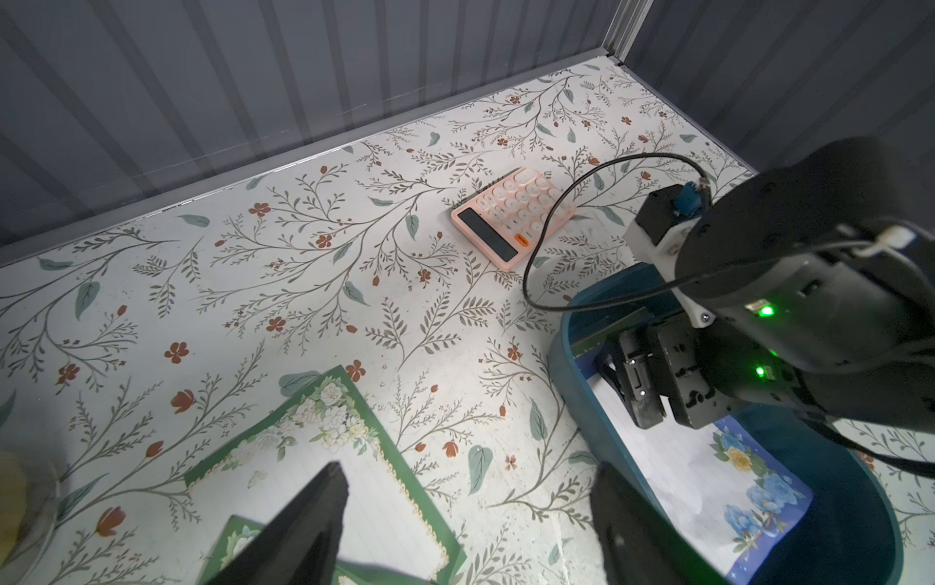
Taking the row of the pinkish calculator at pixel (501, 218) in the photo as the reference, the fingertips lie below it.
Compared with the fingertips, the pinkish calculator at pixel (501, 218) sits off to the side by 3.8 centimeters right.
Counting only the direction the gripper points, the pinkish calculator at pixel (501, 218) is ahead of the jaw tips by 29.2 centimeters.
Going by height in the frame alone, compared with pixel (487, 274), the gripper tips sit lower.
